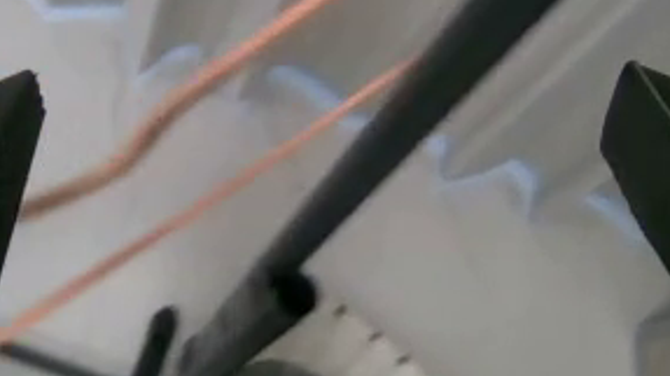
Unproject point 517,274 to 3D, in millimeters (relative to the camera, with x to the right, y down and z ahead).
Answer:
(317, 148, 1386)

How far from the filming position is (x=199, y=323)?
1132 millimetres

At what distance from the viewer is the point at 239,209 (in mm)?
1233

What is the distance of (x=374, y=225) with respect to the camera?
131.7 cm

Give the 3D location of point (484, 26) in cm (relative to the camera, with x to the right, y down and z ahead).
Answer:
(4.5, -4.9, 22.9)

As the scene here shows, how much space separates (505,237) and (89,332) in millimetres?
750

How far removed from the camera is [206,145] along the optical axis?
1254 millimetres

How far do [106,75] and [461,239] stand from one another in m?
0.682

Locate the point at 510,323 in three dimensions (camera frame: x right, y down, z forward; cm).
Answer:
(29.3, 22.6, 134.0)

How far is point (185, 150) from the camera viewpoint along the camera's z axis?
123.5 cm

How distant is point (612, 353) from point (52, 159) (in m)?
1.015

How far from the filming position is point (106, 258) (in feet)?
3.666

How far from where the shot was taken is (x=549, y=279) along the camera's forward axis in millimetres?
1407

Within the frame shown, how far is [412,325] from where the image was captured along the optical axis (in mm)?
1266

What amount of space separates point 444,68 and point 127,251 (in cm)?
95.9

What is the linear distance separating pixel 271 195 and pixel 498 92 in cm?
40.7

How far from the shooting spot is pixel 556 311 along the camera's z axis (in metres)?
1.385

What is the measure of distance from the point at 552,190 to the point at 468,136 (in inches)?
8.09
